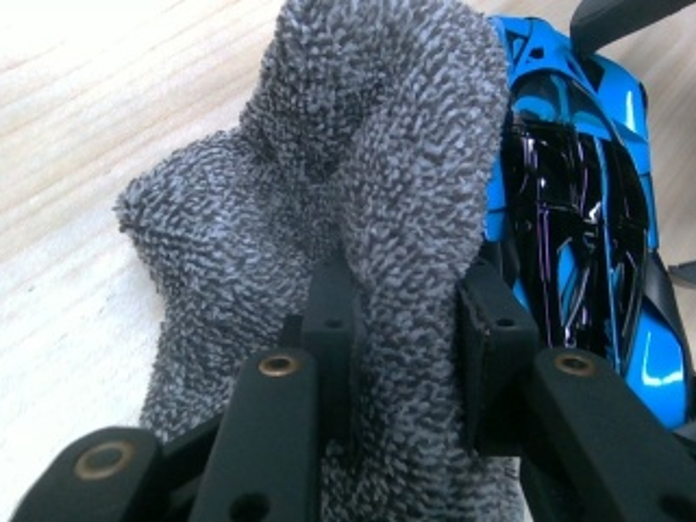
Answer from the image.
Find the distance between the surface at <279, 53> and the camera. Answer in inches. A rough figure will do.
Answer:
4 inches.
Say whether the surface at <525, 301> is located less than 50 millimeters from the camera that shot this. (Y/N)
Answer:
N.
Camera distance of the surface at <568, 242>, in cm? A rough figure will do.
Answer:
12 centimeters.
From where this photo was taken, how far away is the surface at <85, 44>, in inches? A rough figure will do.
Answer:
5 inches.
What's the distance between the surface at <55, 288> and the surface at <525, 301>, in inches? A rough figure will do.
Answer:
4 inches.
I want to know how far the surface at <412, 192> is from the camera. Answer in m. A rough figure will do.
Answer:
0.08 meters.
